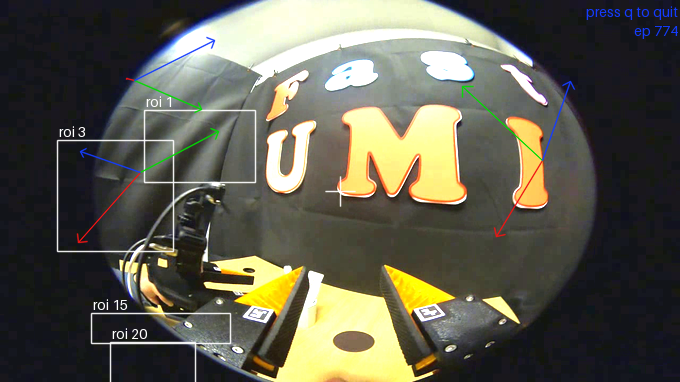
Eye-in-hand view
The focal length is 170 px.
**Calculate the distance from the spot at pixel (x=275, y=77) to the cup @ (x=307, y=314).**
1.362 meters

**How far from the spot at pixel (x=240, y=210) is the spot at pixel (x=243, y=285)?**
0.438 meters

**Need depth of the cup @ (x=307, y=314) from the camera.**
0.258 meters

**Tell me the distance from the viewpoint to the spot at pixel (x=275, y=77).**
0.819 meters

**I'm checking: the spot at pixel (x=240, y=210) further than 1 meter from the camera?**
no

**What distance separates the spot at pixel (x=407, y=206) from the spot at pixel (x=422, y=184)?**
0.071 meters

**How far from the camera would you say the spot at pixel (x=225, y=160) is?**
0.745 meters

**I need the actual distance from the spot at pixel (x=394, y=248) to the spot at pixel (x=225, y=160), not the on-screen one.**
0.915 meters

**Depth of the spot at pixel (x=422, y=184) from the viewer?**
0.382 meters

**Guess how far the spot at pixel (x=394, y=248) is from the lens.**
0.419 meters

